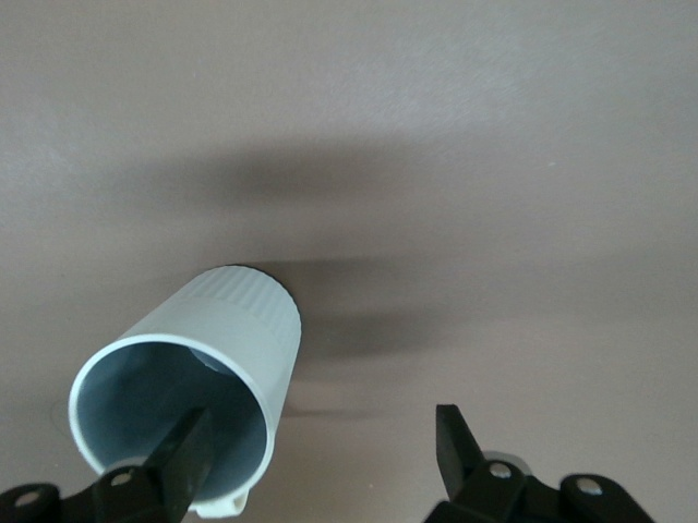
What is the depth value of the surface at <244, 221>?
~233 mm
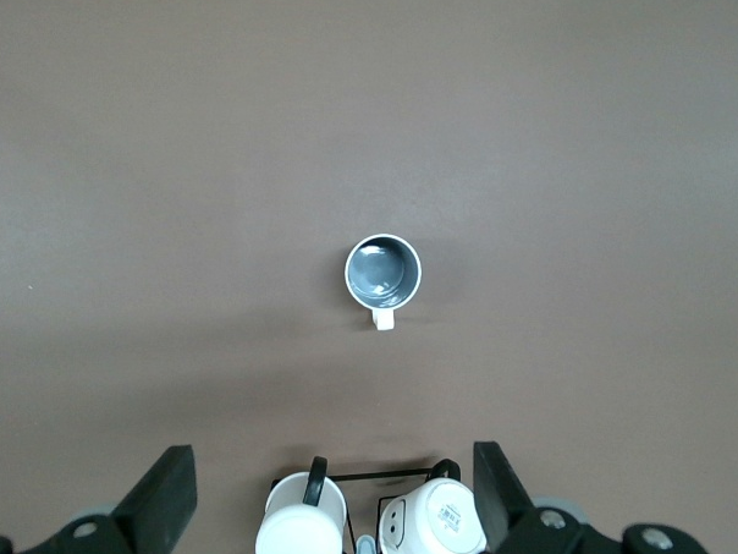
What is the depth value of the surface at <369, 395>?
~618 mm
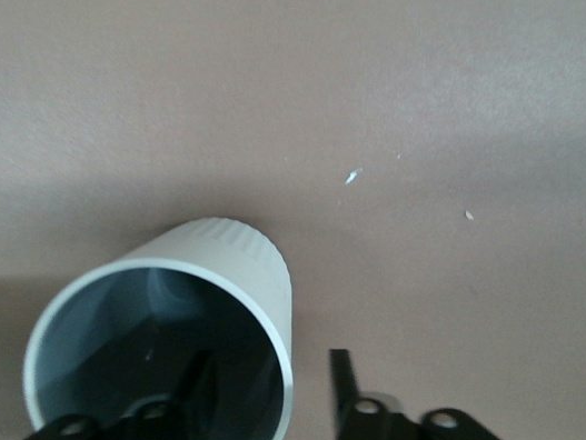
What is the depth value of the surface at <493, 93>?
~204 mm
